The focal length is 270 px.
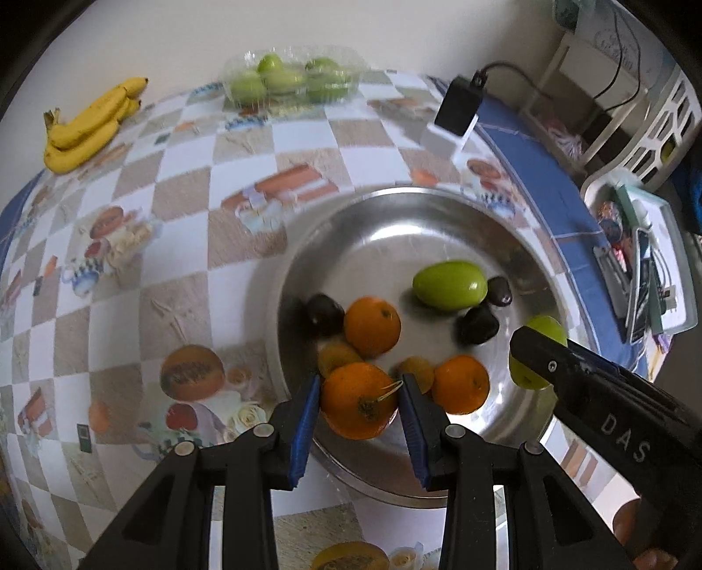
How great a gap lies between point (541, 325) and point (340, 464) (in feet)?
0.457

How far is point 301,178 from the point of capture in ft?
0.737

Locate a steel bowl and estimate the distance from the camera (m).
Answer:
(483, 211), 0.205 m

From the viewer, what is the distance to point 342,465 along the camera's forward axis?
0.127m

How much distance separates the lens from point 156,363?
0.508ft

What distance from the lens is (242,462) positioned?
0.202ft

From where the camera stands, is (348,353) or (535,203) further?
(535,203)

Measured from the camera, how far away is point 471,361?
6.32 inches

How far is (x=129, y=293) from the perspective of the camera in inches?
6.54

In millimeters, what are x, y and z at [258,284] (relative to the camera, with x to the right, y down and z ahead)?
(-71, -17, 187)

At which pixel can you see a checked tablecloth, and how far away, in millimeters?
[184,184], 205 millimeters

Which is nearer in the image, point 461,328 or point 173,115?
point 461,328

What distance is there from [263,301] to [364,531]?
0.178 metres

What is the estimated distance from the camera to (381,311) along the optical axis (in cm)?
16.2

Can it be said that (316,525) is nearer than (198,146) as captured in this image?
Yes

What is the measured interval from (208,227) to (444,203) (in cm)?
20.0

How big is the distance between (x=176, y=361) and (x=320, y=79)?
0.334 m

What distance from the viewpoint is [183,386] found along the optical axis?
154 millimetres

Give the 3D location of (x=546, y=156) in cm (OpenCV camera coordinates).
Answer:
(34.8, -27.8, 34.3)
